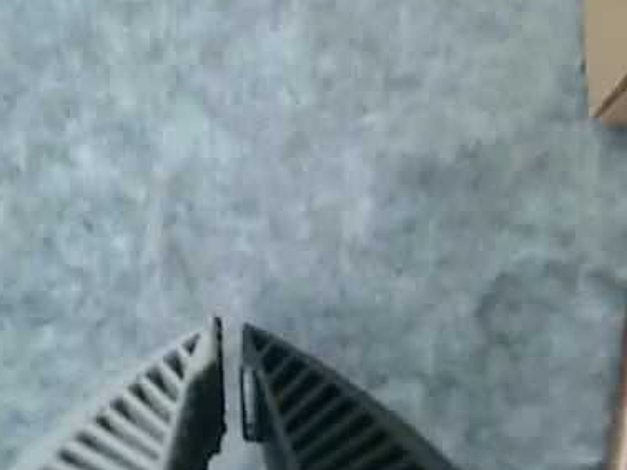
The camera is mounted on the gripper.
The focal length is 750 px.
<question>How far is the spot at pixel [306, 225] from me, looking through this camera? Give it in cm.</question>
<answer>Approximately 16.7 centimetres.</answer>
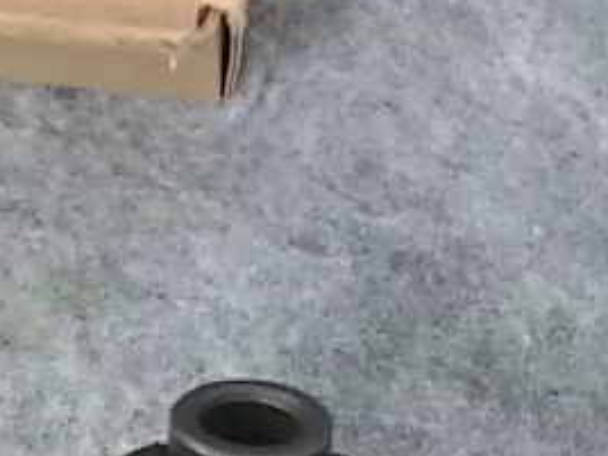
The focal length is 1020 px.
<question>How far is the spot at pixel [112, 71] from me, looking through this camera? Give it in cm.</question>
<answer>Approximately 16.1 centimetres.</answer>
